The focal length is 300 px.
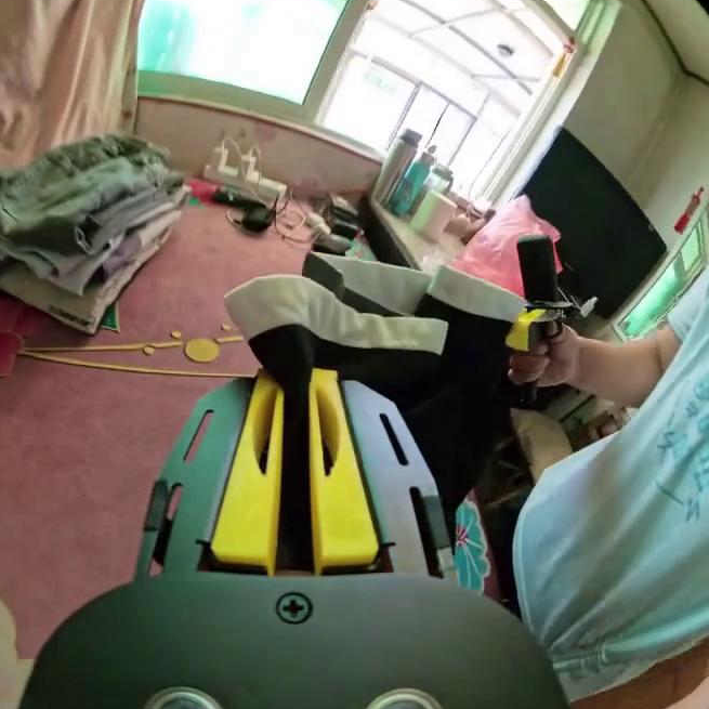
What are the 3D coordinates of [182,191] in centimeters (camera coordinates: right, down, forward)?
(-34.4, -35.3, 52.1)

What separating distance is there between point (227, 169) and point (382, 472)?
0.996 metres

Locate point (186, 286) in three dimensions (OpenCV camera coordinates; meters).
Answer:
(-0.308, -0.133, 0.506)

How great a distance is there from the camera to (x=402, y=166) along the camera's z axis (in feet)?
3.333

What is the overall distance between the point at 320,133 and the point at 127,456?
121.3 centimetres

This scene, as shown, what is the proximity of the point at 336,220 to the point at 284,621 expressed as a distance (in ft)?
3.387

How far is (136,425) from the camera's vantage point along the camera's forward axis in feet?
1.016

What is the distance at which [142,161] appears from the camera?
405 millimetres

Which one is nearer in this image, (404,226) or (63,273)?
(63,273)

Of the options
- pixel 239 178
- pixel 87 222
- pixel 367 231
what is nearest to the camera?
pixel 87 222

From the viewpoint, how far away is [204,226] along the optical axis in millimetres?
665

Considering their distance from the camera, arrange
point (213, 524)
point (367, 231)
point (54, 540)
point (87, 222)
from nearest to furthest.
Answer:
point (213, 524)
point (54, 540)
point (87, 222)
point (367, 231)

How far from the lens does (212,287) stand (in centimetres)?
53.5

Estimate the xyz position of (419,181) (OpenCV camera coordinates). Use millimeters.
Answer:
(266, -652, 1062)

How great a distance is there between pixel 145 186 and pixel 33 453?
452 millimetres

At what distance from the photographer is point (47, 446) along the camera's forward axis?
22.8 centimetres

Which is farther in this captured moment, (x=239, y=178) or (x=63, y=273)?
(x=239, y=178)

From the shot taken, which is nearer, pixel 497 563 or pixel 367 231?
pixel 497 563

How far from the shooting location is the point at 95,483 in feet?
0.787

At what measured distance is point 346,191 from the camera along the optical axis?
1134 millimetres

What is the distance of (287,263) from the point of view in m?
0.698

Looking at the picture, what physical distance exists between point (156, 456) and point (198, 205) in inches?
28.50

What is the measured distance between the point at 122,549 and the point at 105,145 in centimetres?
69.1
